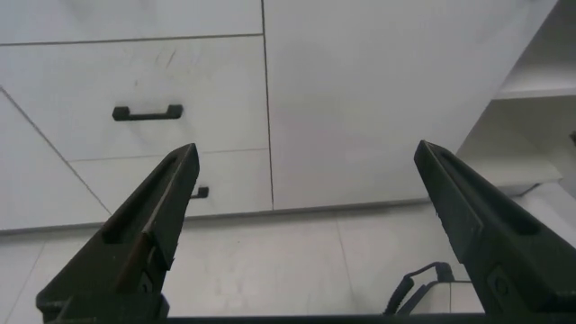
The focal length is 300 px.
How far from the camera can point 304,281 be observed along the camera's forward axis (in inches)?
28.06

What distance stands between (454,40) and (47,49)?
540 mm

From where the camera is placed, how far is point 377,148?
0.578 meters

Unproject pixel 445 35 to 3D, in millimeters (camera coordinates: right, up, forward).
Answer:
(223, 180, 402)

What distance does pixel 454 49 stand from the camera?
1.379 ft

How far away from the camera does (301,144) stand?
0.548 metres

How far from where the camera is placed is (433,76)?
1.484 feet

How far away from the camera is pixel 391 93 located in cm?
47.1

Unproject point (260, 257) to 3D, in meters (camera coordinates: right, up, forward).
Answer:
(-0.061, -0.232, 0.744)

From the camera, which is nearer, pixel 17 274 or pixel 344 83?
pixel 344 83

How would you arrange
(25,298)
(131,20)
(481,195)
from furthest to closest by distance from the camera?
1. (25,298)
2. (131,20)
3. (481,195)

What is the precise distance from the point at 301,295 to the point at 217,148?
0.405 metres

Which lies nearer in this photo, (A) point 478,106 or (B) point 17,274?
(A) point 478,106

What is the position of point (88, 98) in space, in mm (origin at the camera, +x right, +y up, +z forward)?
(-288, 99, 432)

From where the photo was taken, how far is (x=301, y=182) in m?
0.644

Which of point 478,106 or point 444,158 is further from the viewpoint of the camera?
point 478,106

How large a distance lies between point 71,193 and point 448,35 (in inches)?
28.62

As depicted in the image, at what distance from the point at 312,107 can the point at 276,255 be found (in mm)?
425

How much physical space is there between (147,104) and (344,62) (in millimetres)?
301

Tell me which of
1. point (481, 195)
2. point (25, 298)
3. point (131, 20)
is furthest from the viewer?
point (25, 298)

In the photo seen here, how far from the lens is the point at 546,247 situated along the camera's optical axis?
73mm

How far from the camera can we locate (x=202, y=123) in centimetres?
48.7

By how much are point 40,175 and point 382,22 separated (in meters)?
0.632
